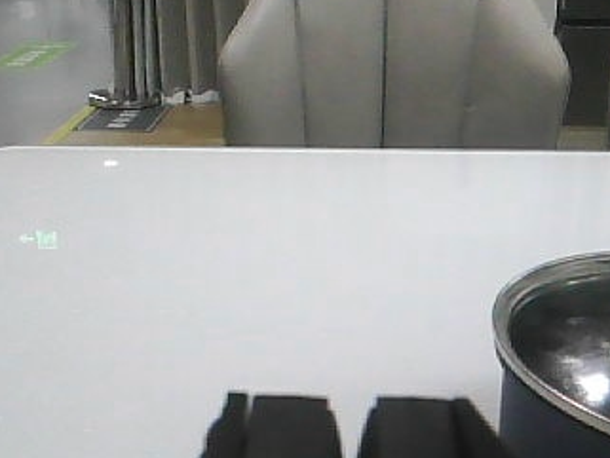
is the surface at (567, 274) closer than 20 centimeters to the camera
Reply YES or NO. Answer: NO
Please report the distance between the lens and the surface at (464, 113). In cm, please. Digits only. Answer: 132.4
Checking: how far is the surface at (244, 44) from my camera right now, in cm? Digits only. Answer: 126.3
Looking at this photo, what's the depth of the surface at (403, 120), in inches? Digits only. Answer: 53.7
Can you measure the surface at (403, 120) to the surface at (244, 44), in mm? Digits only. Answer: 263
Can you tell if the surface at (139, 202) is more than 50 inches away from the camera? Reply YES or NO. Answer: NO
